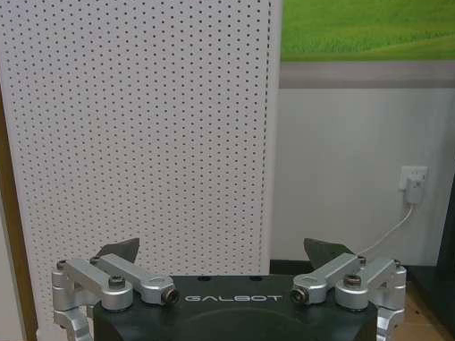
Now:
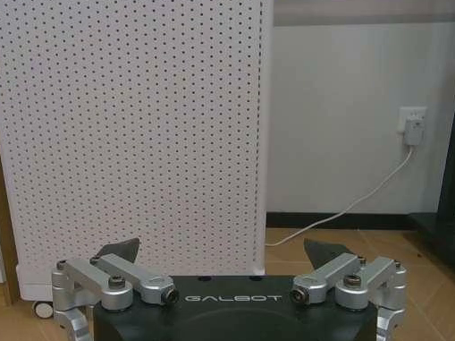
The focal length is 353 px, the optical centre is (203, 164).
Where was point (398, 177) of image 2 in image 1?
[398, 231]
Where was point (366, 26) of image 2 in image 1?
[369, 90]
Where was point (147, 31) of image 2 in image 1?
[160, 137]
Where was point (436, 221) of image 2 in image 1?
[435, 276]
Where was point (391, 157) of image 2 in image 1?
[393, 212]
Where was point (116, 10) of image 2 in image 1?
[131, 117]
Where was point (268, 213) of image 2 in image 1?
[272, 261]
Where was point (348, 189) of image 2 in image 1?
[349, 240]
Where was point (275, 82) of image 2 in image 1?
[281, 141]
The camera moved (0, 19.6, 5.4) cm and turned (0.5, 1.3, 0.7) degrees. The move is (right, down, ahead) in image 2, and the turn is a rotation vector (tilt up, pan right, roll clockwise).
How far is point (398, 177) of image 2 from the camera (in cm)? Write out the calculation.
Same point in image 1: (398, 231)
Lens distortion: small
With the camera's turn undone = (398, 231) rotated by (-0.5, -1.3, -0.7) degrees = (389, 231)
Shift in y = 231 − 177 = 54 px
Pixels from centre = 231 − 164 = 67 px
Depth = (focal length × move down − pixels from centre × move ahead) ÷ shift = (353 × 19.6 − 67 × 5.4) ÷ 54 = (6918.8 − 361.8) ÷ 54 = 6557 ÷ 54 = 121.4 cm
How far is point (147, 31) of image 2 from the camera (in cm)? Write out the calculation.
Same point in image 1: (160, 137)
Lens distortion: small
With the camera's turn undone = (160, 137) rotated by (-0.5, -1.3, -0.7) degrees = (152, 141)
Shift in y = 141 − 31 = 110 px
Pixels from centre = 141 − 164 = -23 px
Depth = (focal length × move down − pixels from centre × move ahead) ÷ shift = (353 × 19.6 − (-23) × 5.4) ÷ 110 = (6918.8 − (-124.2)) ÷ 110 = 7043 ÷ 110 = 64.0 cm
